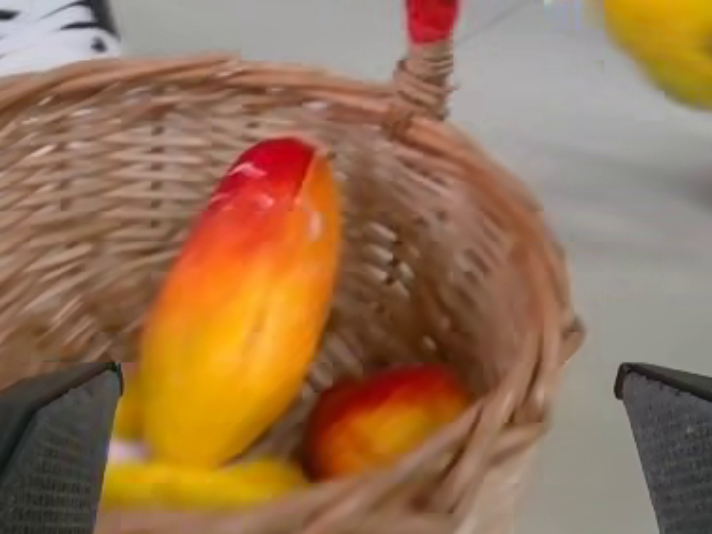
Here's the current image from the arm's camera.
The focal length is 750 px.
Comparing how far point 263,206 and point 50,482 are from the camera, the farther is point 263,206.
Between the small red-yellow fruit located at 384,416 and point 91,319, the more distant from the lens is point 91,319.
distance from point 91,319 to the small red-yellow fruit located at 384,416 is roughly 6 inches
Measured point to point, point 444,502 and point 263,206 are 4 inches apart.
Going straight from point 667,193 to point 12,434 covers 16 inches.
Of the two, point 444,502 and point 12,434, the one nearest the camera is point 12,434.
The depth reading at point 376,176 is 10 inches.
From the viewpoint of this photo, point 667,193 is 17 inches away.
